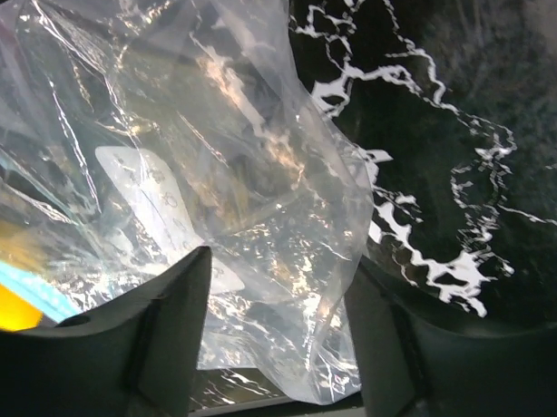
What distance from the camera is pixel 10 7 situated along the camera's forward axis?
125 millimetres

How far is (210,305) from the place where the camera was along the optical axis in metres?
0.222

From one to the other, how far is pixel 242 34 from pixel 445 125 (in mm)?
81

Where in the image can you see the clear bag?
(194,169)

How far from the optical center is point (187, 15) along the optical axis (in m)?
0.119

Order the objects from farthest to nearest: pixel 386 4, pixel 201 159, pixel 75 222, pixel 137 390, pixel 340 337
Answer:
pixel 340 337 > pixel 75 222 > pixel 201 159 > pixel 386 4 > pixel 137 390

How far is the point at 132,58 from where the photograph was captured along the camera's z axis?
0.131m

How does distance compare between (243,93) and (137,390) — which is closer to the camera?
(137,390)

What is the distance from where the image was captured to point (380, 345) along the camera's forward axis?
0.305 feet

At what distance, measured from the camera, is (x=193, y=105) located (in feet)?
0.459

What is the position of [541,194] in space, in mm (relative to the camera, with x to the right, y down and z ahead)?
(110, -6, 147)

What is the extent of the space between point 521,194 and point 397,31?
0.290ft

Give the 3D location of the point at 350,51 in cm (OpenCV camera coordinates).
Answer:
(2.4, -5.3, 12.0)

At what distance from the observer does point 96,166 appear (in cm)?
16.5

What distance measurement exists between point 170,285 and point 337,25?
0.097m

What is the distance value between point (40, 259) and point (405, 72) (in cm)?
22.4

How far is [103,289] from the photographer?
0.728 feet
